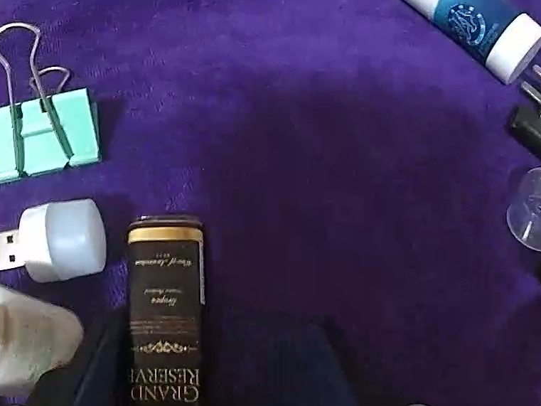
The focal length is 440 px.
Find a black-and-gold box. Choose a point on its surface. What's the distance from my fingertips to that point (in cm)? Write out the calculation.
Where the fingertips would meet: at (214, 333), depth ≈ 13.1 cm
Black-and-gold box: at (167, 345), depth ≈ 11.4 cm
Forward = object depth - fingertip depth = 11.4 - 13.1 = -1.7 cm
Right of the fingertips ≈ -1.3 cm
Down from the fingertips ≈ -0.1 cm
Distance = √(forward² + right² + down²) = √((-1.7)² + (-1.3)² + (-0.1)²) = 2.1 cm
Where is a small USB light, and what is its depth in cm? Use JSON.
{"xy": [62, 239], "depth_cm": 11.7}
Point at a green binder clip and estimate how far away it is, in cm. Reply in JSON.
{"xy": [41, 132], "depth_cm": 14.1}
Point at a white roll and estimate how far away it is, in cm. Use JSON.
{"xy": [2, 343], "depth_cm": 9.2}
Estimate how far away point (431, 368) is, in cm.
11.9
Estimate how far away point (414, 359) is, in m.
0.121
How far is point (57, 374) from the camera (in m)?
0.089
